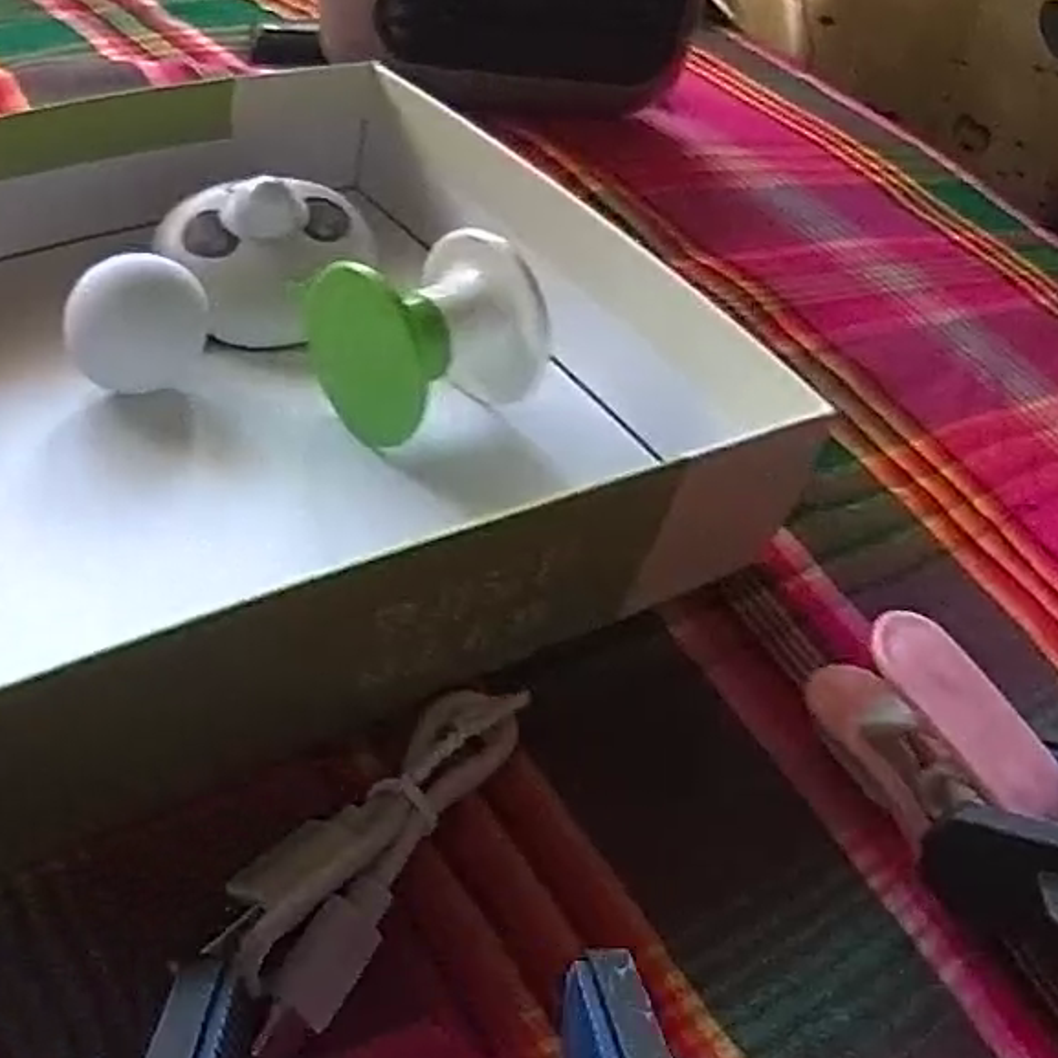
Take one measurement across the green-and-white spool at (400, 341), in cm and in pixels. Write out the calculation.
Real span: about 4.2 cm
Opposite edges: (317, 374), (539, 287)
Apparent span = sqrt((539 - 317)^2 + (374 - 287)^2) = 238 px
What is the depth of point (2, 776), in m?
0.120
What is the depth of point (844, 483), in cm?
21.8
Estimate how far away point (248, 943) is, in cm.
13.3
